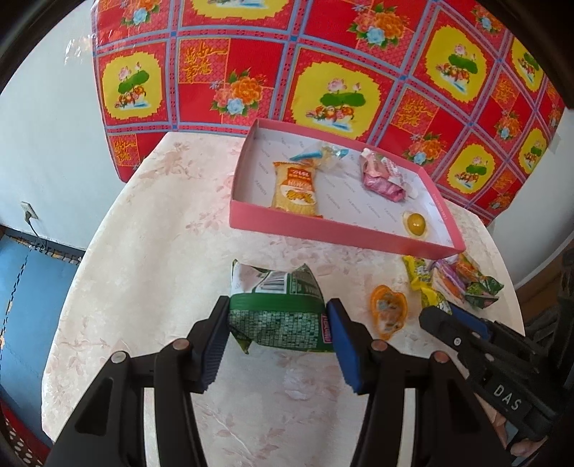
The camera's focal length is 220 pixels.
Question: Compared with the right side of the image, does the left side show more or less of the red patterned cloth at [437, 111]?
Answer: Less

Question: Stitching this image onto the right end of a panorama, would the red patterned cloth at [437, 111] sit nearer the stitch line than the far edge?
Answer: No

